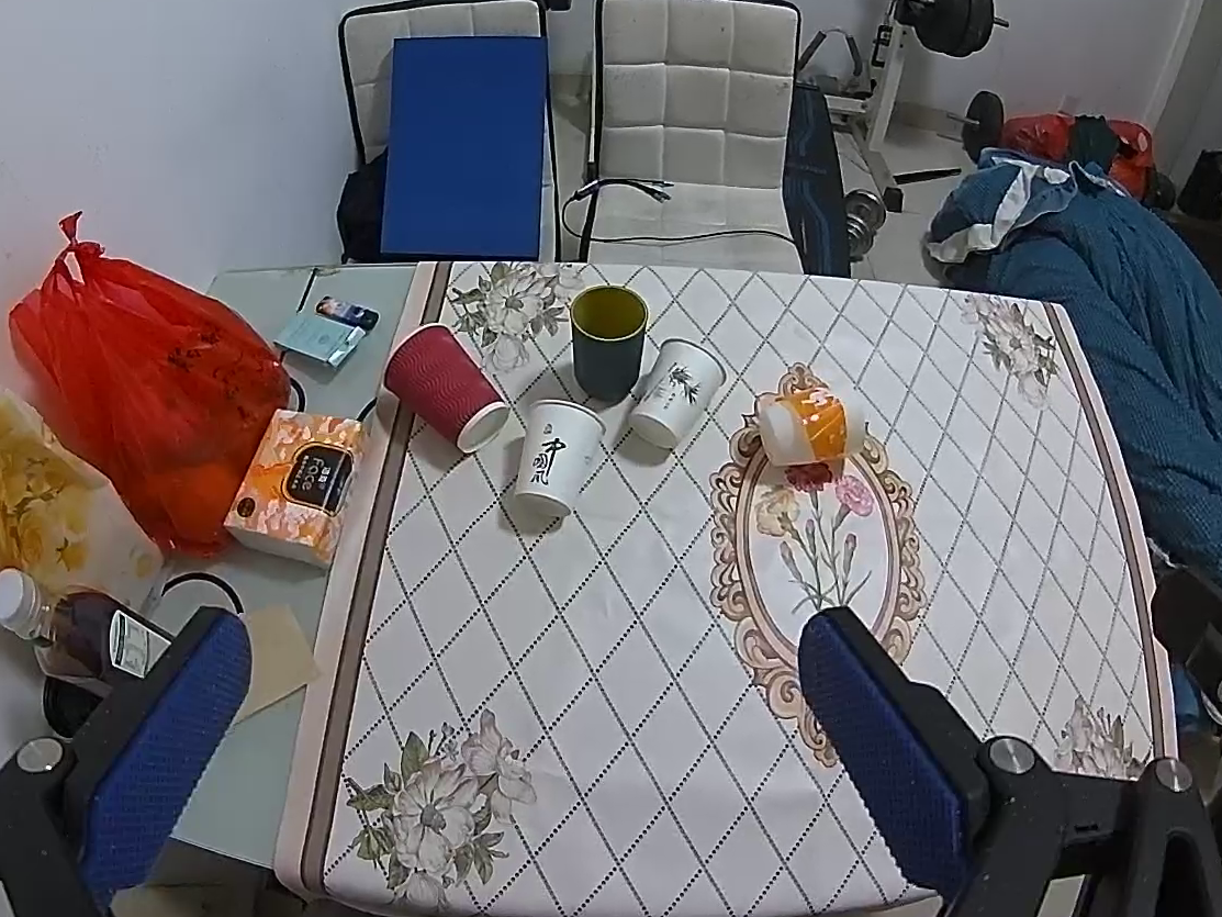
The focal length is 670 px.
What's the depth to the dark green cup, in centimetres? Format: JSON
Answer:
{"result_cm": 64}
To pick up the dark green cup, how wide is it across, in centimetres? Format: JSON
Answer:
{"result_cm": 7}
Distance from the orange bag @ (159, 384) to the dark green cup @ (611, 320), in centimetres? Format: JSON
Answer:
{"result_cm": 43}
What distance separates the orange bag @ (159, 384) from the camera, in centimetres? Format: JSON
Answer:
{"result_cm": 55}
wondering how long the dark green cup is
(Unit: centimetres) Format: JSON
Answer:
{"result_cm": 11}
